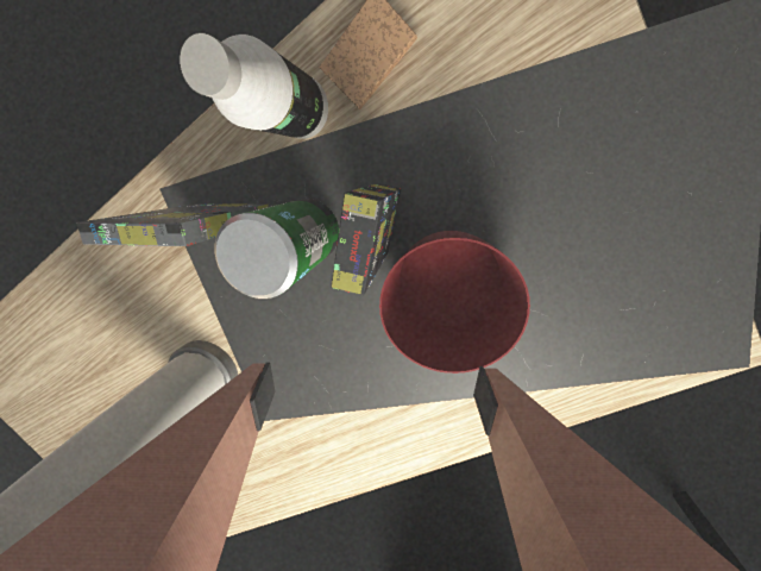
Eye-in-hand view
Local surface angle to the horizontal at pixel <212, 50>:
0°
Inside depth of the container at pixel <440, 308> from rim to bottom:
7.6 cm
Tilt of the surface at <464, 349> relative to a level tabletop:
84°
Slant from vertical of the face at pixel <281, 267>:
90°
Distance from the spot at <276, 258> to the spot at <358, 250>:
6.4 cm
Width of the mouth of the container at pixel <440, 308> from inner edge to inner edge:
12.1 cm
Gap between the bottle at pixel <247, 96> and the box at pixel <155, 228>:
7.4 cm
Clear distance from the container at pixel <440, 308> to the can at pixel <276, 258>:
6.3 cm
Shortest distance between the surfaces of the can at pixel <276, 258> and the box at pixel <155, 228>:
1.4 cm
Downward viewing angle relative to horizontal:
68°
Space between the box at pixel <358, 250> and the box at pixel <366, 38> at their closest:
6.8 cm
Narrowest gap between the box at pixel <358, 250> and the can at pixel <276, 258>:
3.0 cm
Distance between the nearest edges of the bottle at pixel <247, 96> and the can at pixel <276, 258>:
5.7 cm
